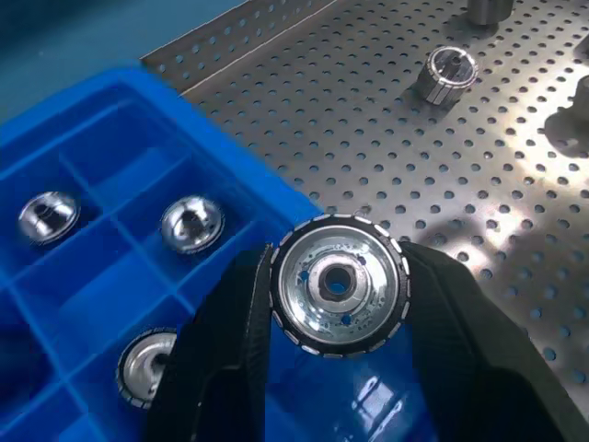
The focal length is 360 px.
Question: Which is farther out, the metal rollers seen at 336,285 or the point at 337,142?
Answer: the point at 337,142

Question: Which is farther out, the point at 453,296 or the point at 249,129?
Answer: the point at 249,129

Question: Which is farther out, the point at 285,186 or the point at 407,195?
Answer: the point at 407,195

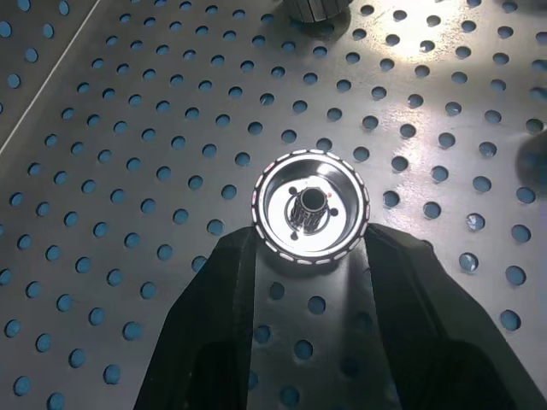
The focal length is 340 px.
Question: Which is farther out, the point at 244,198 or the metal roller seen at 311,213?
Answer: the point at 244,198

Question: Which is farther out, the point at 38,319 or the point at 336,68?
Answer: the point at 336,68

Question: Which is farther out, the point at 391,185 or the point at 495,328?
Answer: the point at 391,185

